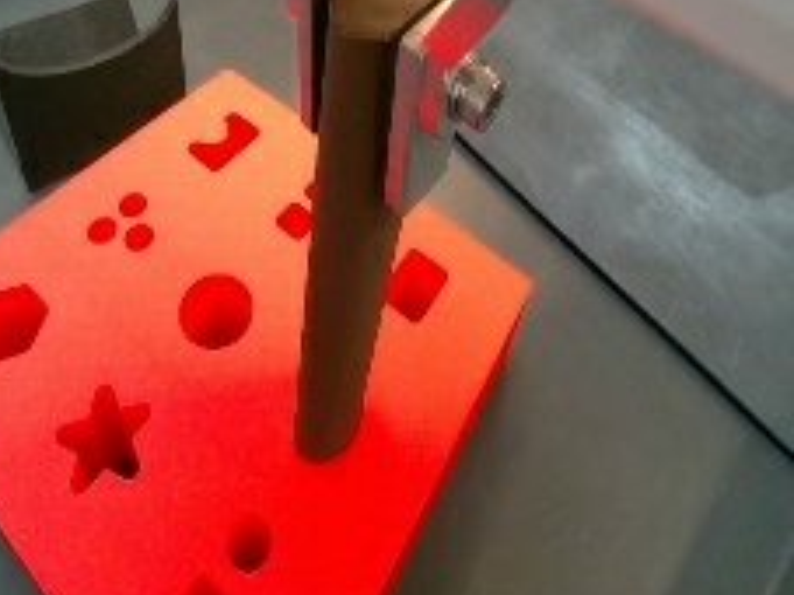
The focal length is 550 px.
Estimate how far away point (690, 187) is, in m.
0.346
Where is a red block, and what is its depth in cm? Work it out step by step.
Pixel: (124, 425)
Edges: (93, 169), (390, 585)
Apparent span = √((390 - 93)² + (585 - 169)²) = 511 px
Physical span ≈ 22.7 cm
Distance from the camera = focal length · physical span / apparent span = 550 · 22.7 / 511 = 24.4 cm
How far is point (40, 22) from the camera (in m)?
0.415
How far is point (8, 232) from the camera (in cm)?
27.8
